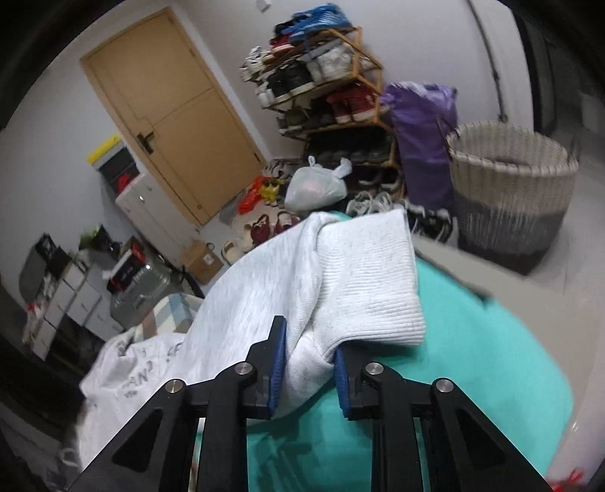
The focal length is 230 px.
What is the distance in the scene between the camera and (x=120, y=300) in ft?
3.262

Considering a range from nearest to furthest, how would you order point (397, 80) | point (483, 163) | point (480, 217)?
point (483, 163), point (480, 217), point (397, 80)

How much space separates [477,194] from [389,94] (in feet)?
1.676

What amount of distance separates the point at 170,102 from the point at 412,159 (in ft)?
5.845

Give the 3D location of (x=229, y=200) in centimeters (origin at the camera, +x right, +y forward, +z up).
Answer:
(-71.4, 192.8, 53.5)

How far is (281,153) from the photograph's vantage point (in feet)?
6.012

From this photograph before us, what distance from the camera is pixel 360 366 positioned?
7.6 cm

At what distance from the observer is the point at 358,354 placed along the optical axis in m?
0.083

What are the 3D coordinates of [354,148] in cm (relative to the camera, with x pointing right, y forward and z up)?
(21.5, 101.0, 53.6)

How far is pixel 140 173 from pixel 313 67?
1154 millimetres

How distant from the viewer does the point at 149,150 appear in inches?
51.92

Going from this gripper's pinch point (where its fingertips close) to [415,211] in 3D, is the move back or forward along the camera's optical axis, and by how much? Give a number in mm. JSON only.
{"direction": "forward", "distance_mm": 725}

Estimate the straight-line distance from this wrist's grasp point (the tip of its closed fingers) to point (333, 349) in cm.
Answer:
4.2

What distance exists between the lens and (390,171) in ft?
3.391

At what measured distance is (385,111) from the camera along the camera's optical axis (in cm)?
79.4

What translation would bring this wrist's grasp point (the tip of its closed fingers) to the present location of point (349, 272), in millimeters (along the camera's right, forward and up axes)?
(18, -20, 31)

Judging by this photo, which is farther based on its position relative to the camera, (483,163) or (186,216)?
(186,216)

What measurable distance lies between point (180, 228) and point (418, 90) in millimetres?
1436

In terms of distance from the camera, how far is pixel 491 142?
51.2cm

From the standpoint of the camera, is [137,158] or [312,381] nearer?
[312,381]

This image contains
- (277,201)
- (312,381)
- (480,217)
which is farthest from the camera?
(277,201)

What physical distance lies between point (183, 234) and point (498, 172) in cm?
154.6

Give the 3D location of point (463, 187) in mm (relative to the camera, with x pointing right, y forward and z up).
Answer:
(387, 473, 185)

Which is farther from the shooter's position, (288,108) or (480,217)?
(288,108)

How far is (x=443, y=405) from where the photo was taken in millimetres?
51

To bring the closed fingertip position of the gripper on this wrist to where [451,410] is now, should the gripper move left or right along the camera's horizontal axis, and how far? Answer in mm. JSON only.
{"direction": "right", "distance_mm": 41}

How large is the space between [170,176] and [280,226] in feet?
3.930
